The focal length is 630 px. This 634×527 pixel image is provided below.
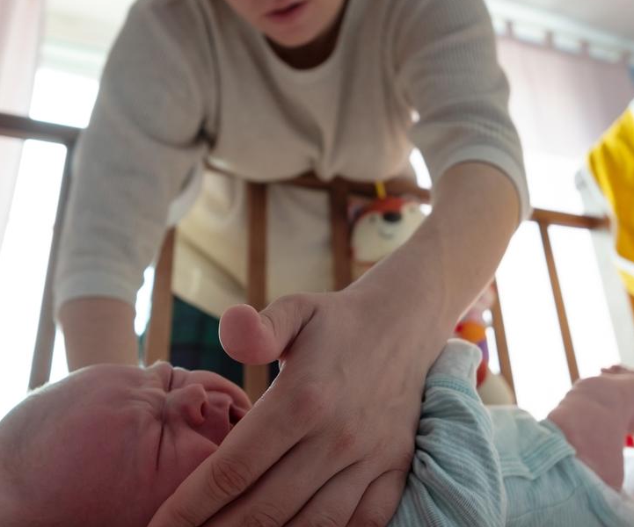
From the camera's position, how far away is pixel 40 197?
156 cm

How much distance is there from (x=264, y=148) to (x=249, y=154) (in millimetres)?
24

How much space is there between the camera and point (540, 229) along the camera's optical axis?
3.95 feet

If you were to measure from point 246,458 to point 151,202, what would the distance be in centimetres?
49

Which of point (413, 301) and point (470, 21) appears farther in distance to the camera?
point (470, 21)

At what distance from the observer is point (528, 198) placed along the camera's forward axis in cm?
64

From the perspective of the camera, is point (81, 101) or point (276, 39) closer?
point (276, 39)

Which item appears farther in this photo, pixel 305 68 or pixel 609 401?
pixel 305 68

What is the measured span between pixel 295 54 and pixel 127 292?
40 cm

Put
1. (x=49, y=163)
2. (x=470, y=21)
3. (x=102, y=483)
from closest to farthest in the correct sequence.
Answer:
(x=102, y=483) → (x=470, y=21) → (x=49, y=163)

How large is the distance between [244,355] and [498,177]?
0.40 meters

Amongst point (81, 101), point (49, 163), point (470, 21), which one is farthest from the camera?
point (81, 101)

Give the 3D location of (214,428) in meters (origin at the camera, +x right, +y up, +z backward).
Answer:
(-0.08, -0.12, -0.48)

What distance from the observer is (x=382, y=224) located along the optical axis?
97cm

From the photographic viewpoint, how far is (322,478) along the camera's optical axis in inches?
13.8

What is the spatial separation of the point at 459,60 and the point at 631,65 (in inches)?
92.9

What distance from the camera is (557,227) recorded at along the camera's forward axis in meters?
1.51

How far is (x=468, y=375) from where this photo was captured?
0.46 m

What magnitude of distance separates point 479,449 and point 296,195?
0.68 metres

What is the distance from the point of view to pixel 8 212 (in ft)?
4.93

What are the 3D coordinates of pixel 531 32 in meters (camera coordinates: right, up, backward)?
(0.85, 0.92, -2.48)

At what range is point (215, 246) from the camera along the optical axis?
39.3 inches

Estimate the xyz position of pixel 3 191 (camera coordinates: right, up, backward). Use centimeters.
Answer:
(-75, 17, -152)
